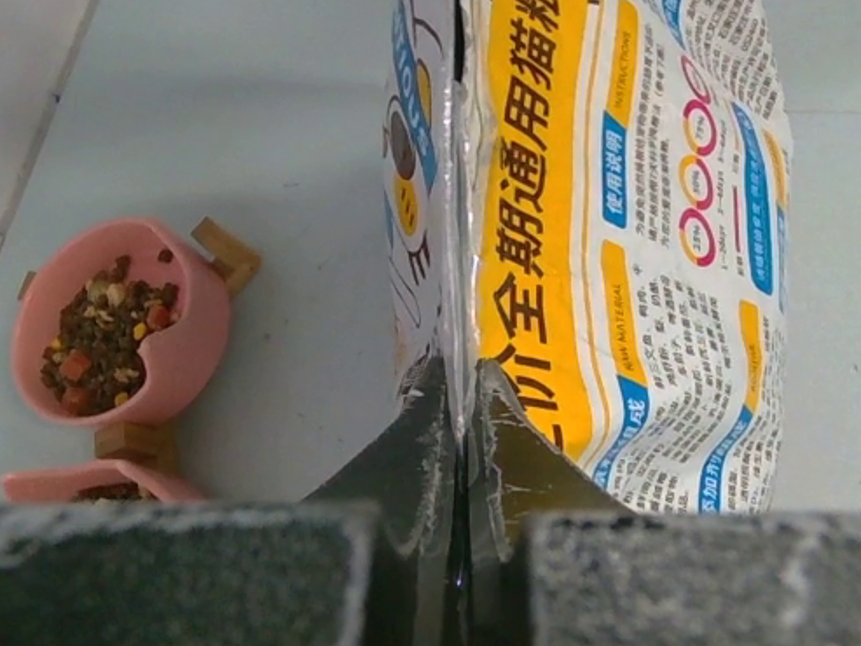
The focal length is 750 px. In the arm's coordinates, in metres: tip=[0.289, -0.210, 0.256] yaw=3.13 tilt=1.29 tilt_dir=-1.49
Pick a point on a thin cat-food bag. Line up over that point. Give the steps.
Thin cat-food bag: at (610, 131)
Where the gripper would land: (632, 509)
Gap right in the image ≈ 0.028 m, after correcting for the viewing angle (in raw pixels, the point is left of the landing spot)
Gap up in the image ≈ 0.077 m
Image right, in the arm's axes = (cos(yaw), sin(yaw)) = (cos(3.13), sin(3.13)) = (-1.000, 0.012)
Image up, in the arm's axes = (-sin(yaw), cos(yaw)) = (-0.012, -1.000)
Move = gap right * image right + gap up * image up = 0.028 * (-1.000, 0.012) + 0.077 * (-0.012, -1.000) = (-0.029, -0.077) m
Target = tip + move = (0.289, -0.210) + (-0.029, -0.077) = (0.260, -0.287) m
Length of the move = sqrt((-0.029)^2 + (-0.077)^2) = 0.082 m
Lined up before moving (within 0.02 m)? 0.082 >= 0.02, so no
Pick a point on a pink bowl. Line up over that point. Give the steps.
Pink bowl: at (179, 351)
Where the gripper would land: (632, 509)
Gap right in the image ≈ -0.233 m
Gap up in the image ≈ 0.086 m
Image right, in the arm's axes = (cos(yaw), sin(yaw)) = (cos(3.13), sin(3.13)) = (-1.000, 0.012)
Image up, in the arm's axes = (-sin(yaw), cos(yaw)) = (-0.012, -1.000)
Move = gap right * image right + gap up * image up = -0.233 * (-1.000, 0.012) + 0.086 * (-0.012, -1.000) = (0.232, -0.089) m
Target = tip + move = (0.289, -0.210) + (0.232, -0.089) = (0.521, -0.299) m
Length of the move = sqrt(0.232^2 + (-0.089)^2) = 0.248 m
Lined up before moving (within 0.02 m)? 0.248 >= 0.02, so no
